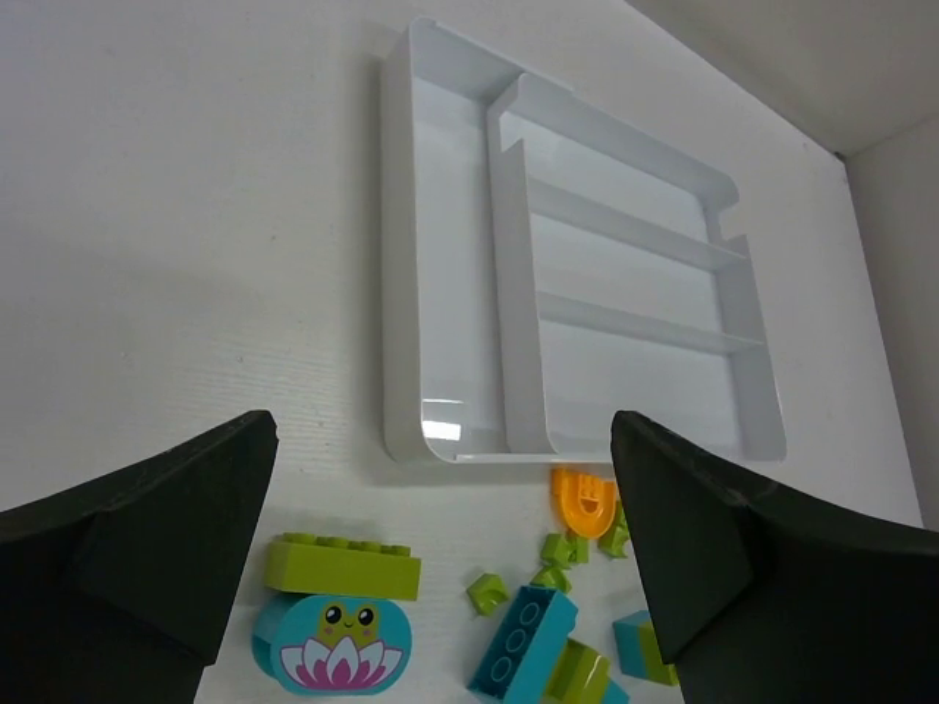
Operator: Is the lime brick at pixel 341,565 positioned to the left or right of the gripper in this frame? Answer in a sentence.
Robot: The answer is left.
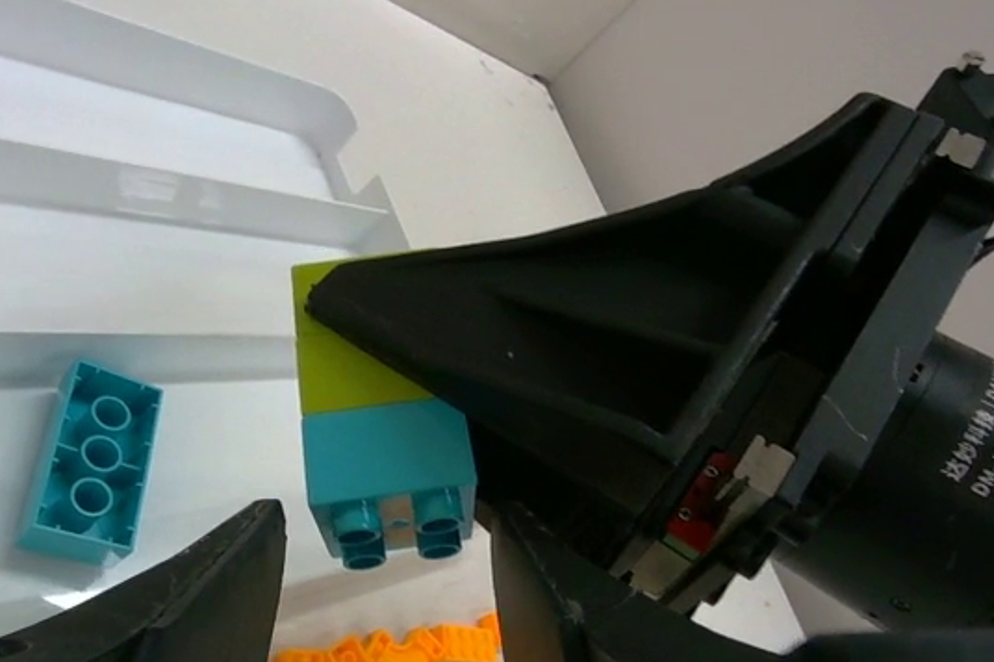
Operator: Is the flat teal brick at pixel 91,458 positioned to the left or right of the gripper in this frame? Answer in a sentence.
Robot: The answer is left.
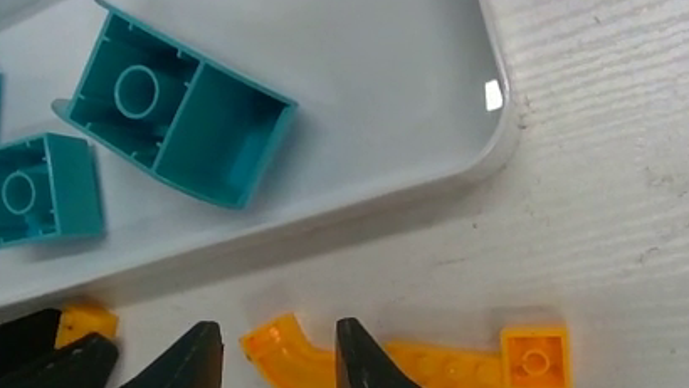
Operator: Is the small orange square at pixel 533,356 positioned to the left or right of the gripper in this frame? Answer in a sentence.
Robot: The answer is right.
